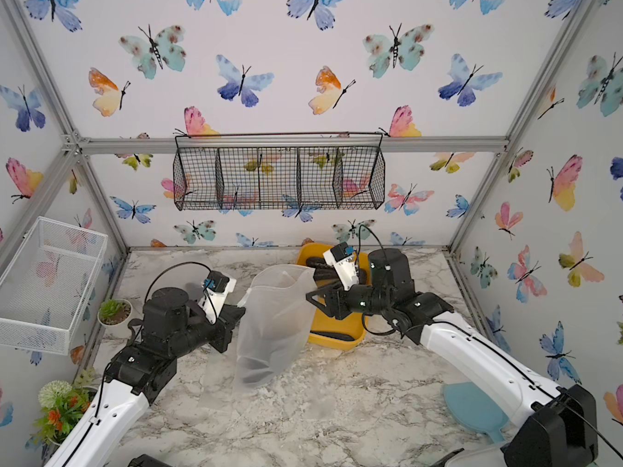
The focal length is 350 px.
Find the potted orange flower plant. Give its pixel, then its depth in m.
(62, 405), 0.697 m
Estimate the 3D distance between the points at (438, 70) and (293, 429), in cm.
93.5
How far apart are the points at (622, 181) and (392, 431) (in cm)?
69.5
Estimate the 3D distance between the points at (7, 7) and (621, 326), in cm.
136.7
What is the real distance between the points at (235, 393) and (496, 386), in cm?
60.6
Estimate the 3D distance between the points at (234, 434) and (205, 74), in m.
0.87
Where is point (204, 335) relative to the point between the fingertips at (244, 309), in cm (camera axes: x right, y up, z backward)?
-6.3, -3.9, 10.1
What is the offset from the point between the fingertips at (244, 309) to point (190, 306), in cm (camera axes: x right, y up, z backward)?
-7.5, 1.7, 16.2
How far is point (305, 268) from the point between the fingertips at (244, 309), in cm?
18.2
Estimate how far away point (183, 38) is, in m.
0.78
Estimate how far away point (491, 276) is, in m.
1.07
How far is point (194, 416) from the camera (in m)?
0.87
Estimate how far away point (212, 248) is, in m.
1.25
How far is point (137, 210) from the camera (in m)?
1.15
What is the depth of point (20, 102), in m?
0.79
